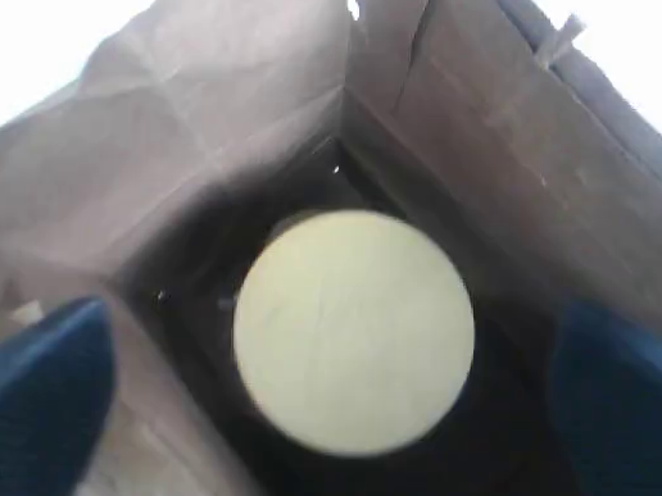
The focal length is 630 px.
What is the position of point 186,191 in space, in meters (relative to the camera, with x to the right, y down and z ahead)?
(-0.061, -0.024, 0.264)

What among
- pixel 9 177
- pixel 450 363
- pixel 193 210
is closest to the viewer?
pixel 9 177

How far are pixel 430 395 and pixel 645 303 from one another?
0.083 metres

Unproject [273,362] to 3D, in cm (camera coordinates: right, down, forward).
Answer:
(-2.2, 4.3, 24.5)

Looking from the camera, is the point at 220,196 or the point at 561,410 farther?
the point at 220,196

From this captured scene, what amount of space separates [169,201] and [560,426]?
0.656 feet

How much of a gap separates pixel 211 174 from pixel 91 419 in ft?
0.632

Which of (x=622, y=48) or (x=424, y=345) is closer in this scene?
(x=424, y=345)

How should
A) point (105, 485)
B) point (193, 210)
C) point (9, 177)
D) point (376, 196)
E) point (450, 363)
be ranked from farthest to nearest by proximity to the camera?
1. point (376, 196)
2. point (193, 210)
3. point (450, 363)
4. point (9, 177)
5. point (105, 485)

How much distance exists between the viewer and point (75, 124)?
170 millimetres

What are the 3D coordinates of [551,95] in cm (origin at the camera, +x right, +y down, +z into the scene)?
(5.9, -4.1, 17.0)

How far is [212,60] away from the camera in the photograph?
18.8cm

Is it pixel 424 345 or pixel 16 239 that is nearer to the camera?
pixel 16 239

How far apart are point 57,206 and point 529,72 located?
0.486ft

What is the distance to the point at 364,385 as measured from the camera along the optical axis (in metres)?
0.244

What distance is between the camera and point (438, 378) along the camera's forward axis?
244 millimetres

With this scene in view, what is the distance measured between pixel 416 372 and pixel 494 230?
0.223ft

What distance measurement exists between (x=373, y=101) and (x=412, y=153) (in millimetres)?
29

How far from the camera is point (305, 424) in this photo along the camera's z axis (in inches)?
9.49

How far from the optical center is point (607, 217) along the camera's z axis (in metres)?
0.188

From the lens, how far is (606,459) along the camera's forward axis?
0.252 feet

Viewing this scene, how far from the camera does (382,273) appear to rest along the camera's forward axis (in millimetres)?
252

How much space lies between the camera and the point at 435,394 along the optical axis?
24.3cm
